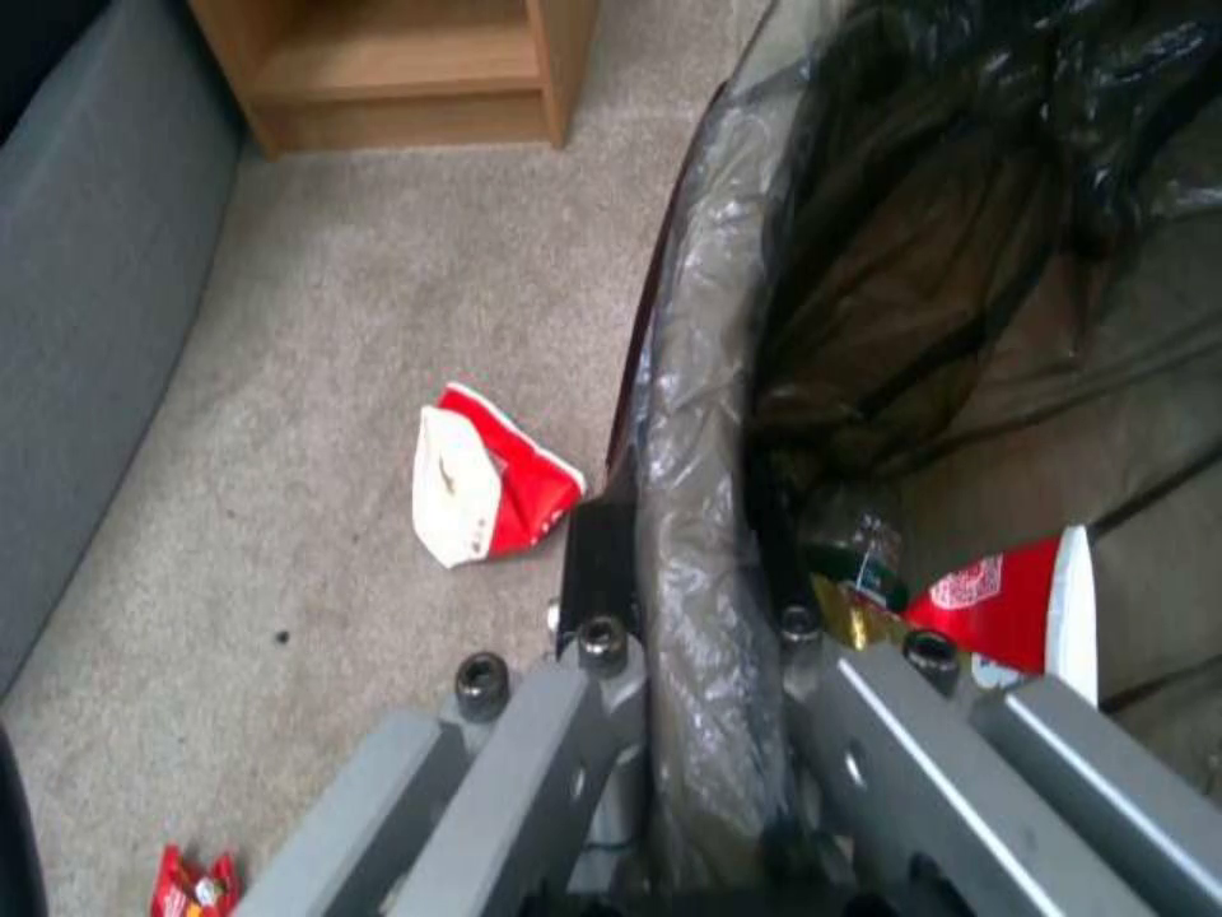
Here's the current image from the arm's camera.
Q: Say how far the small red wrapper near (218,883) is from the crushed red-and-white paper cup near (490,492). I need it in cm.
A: 27 cm
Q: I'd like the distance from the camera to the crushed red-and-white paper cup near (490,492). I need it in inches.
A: 20 in
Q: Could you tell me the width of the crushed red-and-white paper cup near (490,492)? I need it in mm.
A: 129 mm
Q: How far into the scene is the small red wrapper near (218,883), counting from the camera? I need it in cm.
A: 42 cm
